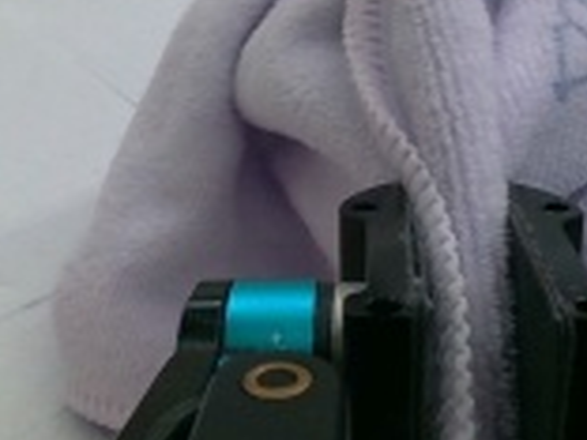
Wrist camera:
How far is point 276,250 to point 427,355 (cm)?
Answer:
7.5
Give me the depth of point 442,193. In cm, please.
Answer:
9.7
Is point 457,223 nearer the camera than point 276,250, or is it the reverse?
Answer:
point 457,223
